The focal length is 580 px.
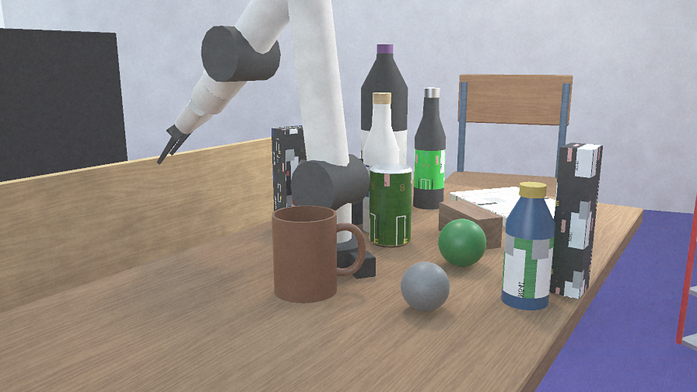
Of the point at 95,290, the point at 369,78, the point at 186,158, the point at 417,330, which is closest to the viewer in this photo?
the point at 417,330

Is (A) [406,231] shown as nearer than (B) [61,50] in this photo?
Yes

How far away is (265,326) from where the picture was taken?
63.2 cm

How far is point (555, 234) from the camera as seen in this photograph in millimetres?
703

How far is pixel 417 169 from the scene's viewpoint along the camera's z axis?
1115 mm

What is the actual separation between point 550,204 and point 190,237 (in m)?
0.72

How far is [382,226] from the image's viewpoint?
0.89m

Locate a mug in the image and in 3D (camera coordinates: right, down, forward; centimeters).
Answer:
(309, 253), at (-4.6, 6.7, 67.8)

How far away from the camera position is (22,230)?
903 mm

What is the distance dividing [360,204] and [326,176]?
25.5cm

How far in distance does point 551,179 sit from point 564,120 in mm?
224

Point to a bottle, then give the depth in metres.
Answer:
(429, 155), 1.095 metres

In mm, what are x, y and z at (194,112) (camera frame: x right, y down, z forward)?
(-236, -128, 884)

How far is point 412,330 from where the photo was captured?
62.1 centimetres

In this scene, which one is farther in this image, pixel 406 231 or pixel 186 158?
pixel 186 158

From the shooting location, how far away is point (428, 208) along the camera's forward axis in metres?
1.12

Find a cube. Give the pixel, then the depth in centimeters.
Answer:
[366, 267], 76.7 centimeters

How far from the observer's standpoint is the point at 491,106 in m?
2.26

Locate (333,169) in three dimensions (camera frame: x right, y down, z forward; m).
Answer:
(-0.020, -0.035, 0.769)

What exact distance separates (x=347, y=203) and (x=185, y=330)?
283 mm
